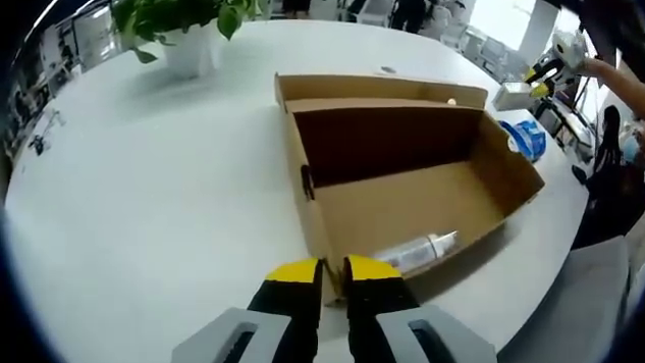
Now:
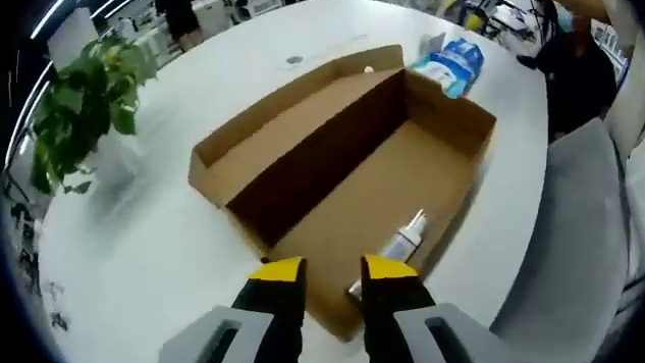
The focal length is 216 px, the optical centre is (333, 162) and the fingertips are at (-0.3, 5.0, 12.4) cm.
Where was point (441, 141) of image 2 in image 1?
[487, 190]
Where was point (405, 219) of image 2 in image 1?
[437, 230]
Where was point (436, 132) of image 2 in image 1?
[486, 180]
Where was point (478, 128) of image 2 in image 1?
[524, 186]
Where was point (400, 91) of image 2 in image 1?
[472, 130]
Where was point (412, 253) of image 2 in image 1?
[430, 261]
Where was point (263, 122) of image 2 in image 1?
[343, 94]
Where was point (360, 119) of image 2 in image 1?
[428, 133]
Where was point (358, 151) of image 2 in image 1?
[415, 158]
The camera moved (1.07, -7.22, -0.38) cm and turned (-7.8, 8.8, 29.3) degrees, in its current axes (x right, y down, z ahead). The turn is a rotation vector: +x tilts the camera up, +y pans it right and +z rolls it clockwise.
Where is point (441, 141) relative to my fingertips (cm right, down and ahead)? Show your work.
In image 1: (487, 190)
Lens distortion: too large to triangulate
Depth ~ 30.6 cm
Right of the camera ~ 16.8 cm
Down from the camera ~ -3.3 cm
Offset = (right, down, depth) - fingertips = (16.8, -3.3, 30.6) - (-0.3, 5.0, 12.4) = (17.1, -8.3, 18.2) cm
Between the fingers? no
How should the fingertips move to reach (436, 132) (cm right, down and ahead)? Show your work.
In image 1: (486, 180)
Lens distortion: too large to triangulate
Depth ~ 30.7 cm
Right of the camera ~ 16.0 cm
Down from the camera ~ -4.8 cm
Offset = (right, down, depth) - fingertips = (16.0, -4.8, 30.7) - (-0.3, 5.0, 12.4) = (16.3, -9.8, 18.3) cm
Between the fingers? no
